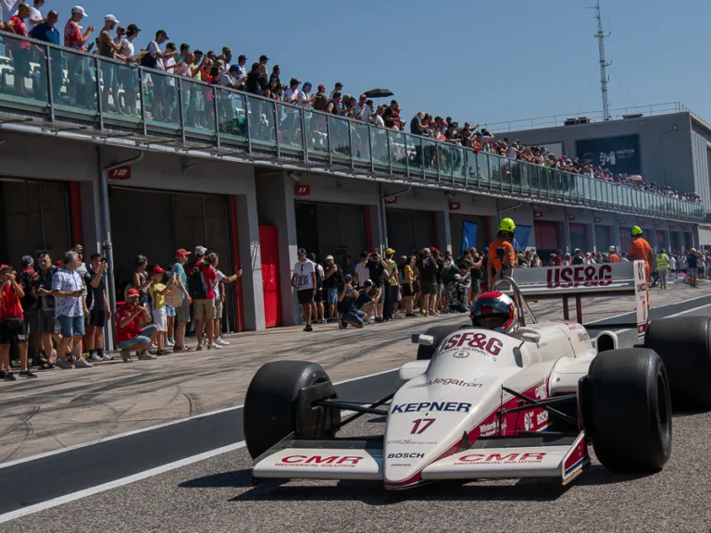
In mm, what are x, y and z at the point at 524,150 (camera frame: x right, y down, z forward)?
(7298, -5020, 41621)

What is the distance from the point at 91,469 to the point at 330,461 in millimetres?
2555

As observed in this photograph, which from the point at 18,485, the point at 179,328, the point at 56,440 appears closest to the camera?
the point at 18,485

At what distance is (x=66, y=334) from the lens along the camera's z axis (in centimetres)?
1557

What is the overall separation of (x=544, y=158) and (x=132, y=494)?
129ft

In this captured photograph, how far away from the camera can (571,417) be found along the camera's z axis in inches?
246

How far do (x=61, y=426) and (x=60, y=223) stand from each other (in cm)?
1030

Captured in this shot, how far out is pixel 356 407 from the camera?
6630 mm

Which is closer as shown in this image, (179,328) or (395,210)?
(179,328)

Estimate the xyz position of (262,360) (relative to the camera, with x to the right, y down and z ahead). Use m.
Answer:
(-1.53, 1.55, 16.07)

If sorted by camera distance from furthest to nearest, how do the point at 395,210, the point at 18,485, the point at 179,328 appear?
the point at 395,210 → the point at 179,328 → the point at 18,485

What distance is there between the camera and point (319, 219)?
103 ft

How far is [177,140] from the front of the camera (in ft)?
64.7

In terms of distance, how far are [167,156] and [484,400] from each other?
16.6m

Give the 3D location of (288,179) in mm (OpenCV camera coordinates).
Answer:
(-1781, -2327, 25871)

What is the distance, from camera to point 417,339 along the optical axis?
8.30m

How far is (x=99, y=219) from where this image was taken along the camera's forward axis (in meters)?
19.5

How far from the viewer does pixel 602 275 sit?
33.1 feet

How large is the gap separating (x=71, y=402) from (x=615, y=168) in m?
68.6

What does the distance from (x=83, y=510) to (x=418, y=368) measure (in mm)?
2662

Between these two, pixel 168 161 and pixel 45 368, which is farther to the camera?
pixel 168 161

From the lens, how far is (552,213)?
46507mm

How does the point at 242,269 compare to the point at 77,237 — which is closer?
the point at 77,237
